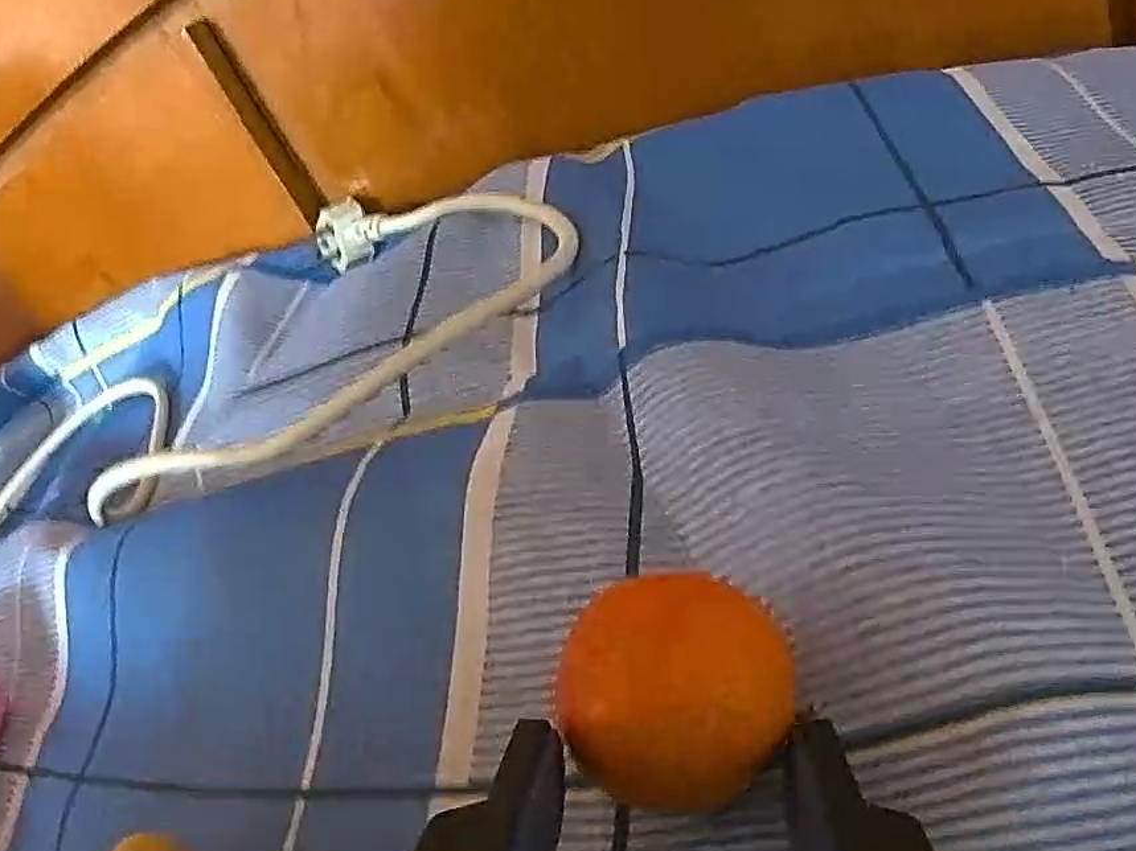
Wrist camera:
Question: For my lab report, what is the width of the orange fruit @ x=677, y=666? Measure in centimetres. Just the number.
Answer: 3.5

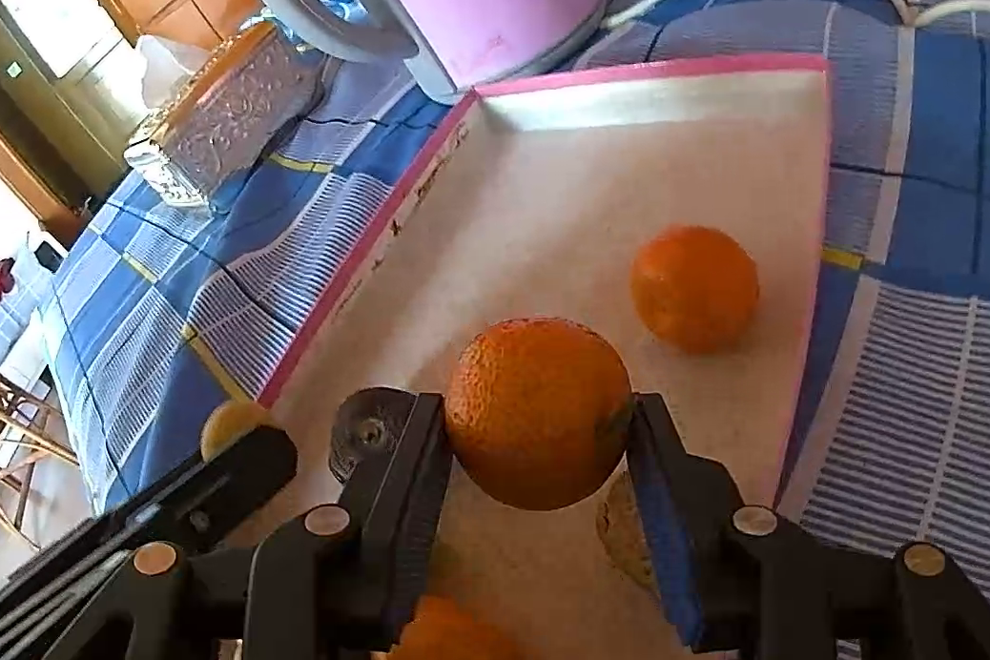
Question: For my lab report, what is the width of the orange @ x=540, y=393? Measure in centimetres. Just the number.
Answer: 3.6

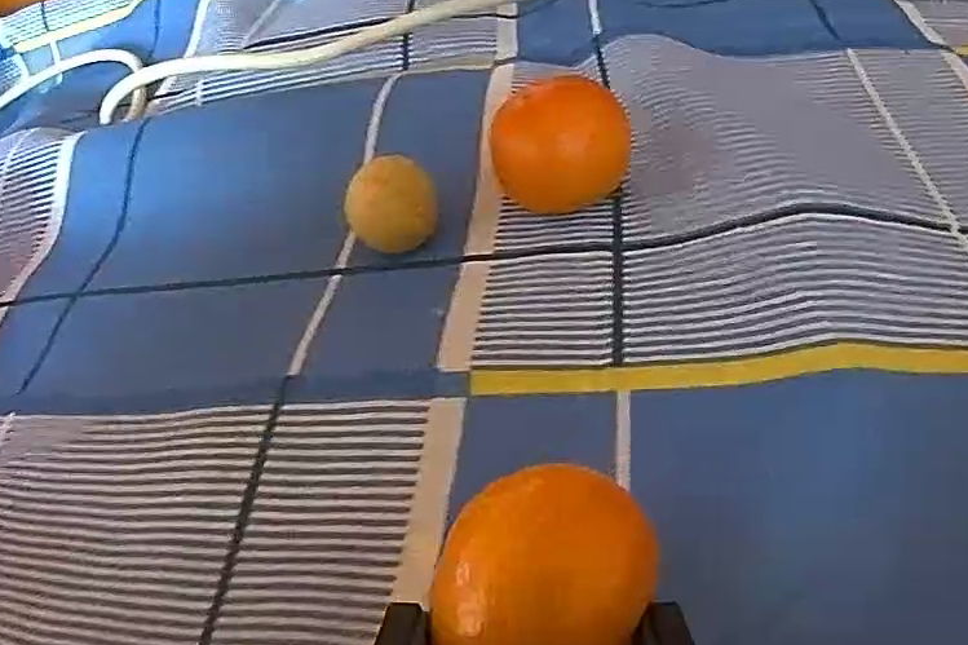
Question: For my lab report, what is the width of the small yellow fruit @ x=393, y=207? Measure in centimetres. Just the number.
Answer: 2.6

